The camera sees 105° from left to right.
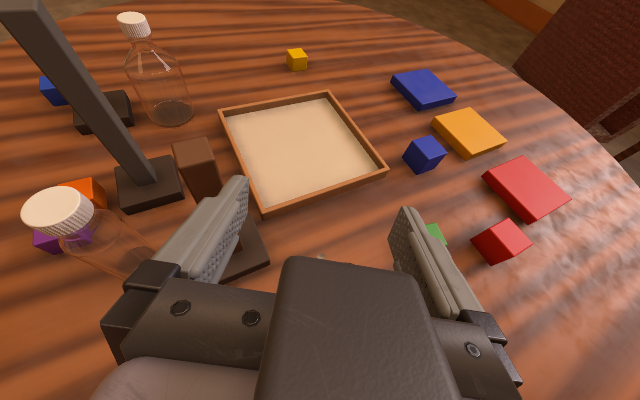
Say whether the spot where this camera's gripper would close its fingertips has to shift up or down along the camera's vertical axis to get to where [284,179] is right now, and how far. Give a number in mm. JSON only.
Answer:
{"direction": "up", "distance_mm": 36}

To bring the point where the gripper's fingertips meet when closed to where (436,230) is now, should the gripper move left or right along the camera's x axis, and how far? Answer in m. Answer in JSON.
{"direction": "right", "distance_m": 0.154}

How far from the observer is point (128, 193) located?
0.989 feet

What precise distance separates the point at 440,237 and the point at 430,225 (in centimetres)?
1.9

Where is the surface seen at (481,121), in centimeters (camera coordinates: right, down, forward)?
(32.0, -15.6, 48.7)

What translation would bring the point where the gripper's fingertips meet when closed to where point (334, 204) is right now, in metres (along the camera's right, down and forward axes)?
(0.020, 0.000, 0.203)

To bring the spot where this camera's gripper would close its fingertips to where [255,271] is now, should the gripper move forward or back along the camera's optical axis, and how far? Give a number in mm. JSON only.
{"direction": "forward", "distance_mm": 136}

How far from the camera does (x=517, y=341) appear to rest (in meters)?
0.30

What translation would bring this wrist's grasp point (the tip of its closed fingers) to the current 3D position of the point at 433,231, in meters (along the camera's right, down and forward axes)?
(0.149, 0.036, 0.167)

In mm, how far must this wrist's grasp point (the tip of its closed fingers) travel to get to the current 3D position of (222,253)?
66

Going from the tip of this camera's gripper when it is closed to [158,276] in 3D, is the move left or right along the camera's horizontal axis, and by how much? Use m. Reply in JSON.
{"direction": "left", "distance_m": 0.053}

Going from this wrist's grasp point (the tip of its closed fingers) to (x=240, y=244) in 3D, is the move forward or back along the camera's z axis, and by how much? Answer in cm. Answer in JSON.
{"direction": "forward", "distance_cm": 11.0}

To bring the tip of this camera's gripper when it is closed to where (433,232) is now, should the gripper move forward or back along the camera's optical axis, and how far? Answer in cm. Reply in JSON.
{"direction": "forward", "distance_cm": 16.7}

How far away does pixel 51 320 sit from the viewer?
0.792 ft

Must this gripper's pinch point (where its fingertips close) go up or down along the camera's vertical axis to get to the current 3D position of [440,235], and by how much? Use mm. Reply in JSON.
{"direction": "down", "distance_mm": 41}

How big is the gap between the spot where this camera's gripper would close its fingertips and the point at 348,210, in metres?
0.20

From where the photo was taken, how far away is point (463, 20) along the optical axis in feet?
9.59

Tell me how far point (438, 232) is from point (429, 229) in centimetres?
1.2

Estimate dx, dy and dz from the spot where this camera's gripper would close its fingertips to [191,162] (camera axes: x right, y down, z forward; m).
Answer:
(-0.079, -0.029, -0.011)

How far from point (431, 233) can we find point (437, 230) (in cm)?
1.1
